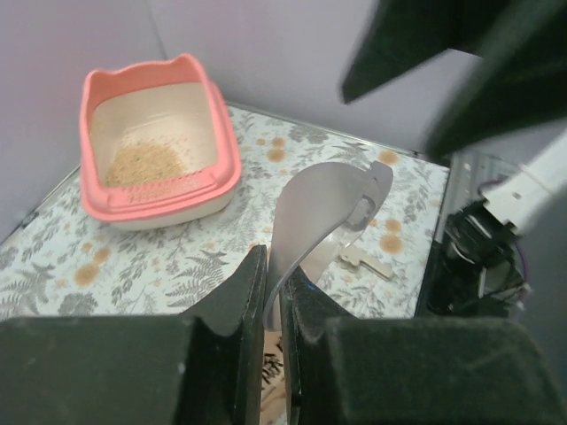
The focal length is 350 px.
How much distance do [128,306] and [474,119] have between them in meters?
0.555

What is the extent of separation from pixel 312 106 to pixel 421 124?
0.801 feet

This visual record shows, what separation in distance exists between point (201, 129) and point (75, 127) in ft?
0.864

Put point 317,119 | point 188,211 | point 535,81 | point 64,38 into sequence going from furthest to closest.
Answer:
point 317,119 → point 64,38 → point 188,211 → point 535,81

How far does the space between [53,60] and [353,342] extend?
2.615ft

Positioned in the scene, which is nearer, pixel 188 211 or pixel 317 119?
pixel 188 211

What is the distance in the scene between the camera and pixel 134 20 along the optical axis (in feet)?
2.528

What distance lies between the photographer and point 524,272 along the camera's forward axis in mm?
575

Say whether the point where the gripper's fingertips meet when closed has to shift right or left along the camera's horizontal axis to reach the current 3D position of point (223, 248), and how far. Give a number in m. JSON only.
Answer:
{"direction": "left", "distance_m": 0.092}

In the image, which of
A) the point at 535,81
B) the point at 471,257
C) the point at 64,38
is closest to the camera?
the point at 535,81

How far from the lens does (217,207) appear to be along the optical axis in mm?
635

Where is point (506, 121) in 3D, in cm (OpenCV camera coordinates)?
(9.6, -3.9, 14.4)

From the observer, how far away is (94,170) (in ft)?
1.919

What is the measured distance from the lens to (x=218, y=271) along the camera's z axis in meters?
0.590

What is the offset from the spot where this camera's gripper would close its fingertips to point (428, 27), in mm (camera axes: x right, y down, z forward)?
(90, -129, 52)

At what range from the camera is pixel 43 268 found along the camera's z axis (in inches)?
23.57

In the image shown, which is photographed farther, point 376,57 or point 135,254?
point 135,254

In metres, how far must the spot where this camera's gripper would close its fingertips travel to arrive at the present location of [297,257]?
0.027

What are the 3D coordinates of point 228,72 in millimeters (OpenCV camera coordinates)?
(-117, -348, 839)

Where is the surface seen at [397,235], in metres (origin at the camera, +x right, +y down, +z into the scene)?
(0.218, 0.035, 0.625)

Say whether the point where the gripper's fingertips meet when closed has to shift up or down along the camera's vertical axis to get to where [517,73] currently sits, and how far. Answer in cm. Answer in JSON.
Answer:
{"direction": "up", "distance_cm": 7.2}

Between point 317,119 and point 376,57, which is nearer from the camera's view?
point 376,57

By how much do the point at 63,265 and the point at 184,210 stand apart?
0.799ft

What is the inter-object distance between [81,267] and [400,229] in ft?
1.866

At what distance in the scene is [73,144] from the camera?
74.5 centimetres

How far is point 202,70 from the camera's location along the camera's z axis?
2.248ft

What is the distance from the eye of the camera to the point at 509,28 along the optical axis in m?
0.127
